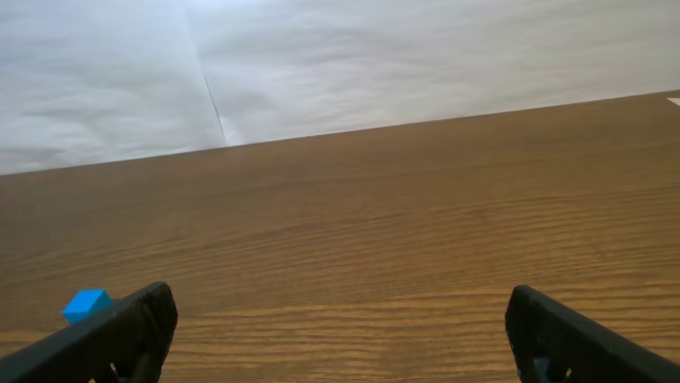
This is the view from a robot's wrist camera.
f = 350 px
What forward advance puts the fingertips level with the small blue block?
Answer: 15.7 cm
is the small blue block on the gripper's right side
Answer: no
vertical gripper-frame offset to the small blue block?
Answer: down by 16.4 cm
